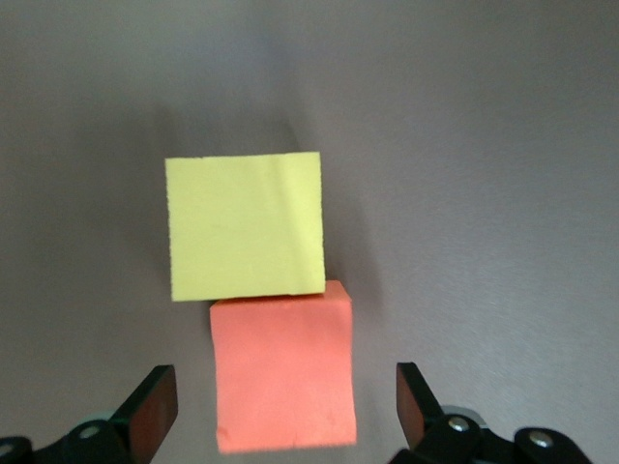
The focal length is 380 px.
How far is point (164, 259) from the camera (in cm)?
22.2
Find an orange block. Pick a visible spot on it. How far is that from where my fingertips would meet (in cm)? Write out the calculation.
Where the fingertips would meet: pixel (287, 369), depth ≈ 16.4 cm
Orange block: pixel (282, 347), depth ≈ 15.0 cm
Ahead = object depth - fingertip depth = 15.0 - 16.4 = -1.4 cm
Right of the fingertips ≈ -0.1 cm
Down from the fingertips ≈ -1.4 cm
Total distance = √(ahead² + right² + down²) = √((-1.4)² + (-0.1)² + (-1.4)²) = 2.0 cm
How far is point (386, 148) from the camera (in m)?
0.208
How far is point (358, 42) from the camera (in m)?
0.208
